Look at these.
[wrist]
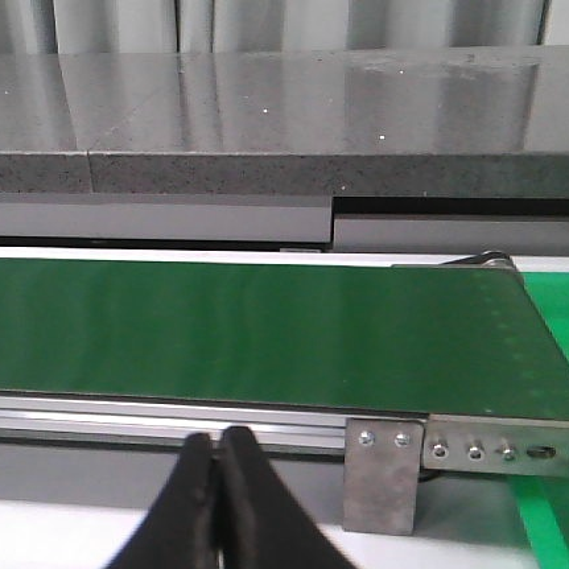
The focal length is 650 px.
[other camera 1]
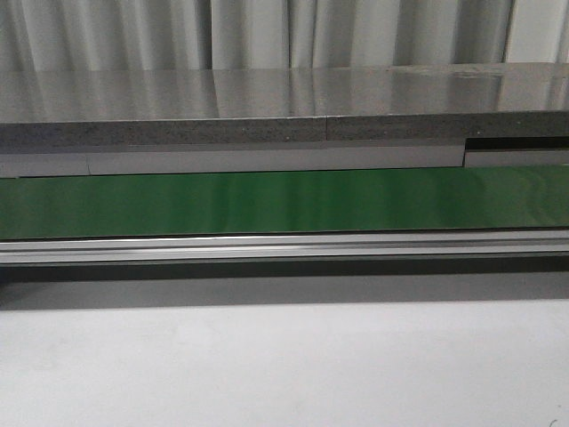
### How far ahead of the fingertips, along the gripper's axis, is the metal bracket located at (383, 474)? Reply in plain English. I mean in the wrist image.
Around 155 millimetres forward.

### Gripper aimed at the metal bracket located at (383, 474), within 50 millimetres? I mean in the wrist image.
no

